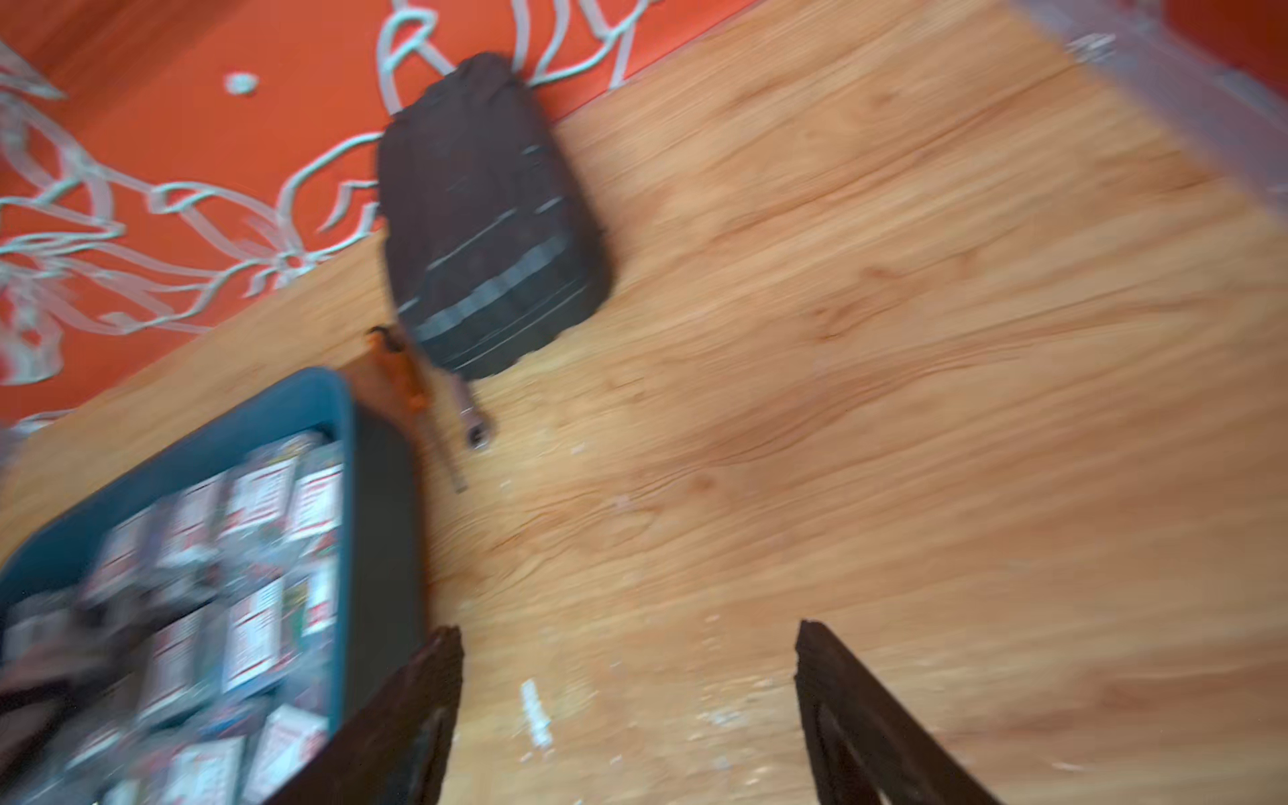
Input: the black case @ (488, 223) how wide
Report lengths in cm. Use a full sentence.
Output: The true width of the black case @ (488, 223) is 13.6 cm.
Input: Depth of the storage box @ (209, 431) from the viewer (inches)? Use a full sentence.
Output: The storage box @ (209, 431) lies at roughly 11.8 in from the camera.
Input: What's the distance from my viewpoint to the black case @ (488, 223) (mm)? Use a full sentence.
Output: The camera is separated from the black case @ (488, 223) by 276 mm.
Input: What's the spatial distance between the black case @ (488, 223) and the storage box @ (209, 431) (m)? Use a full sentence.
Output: A straight line from the black case @ (488, 223) to the storage box @ (209, 431) would be 0.230 m long.
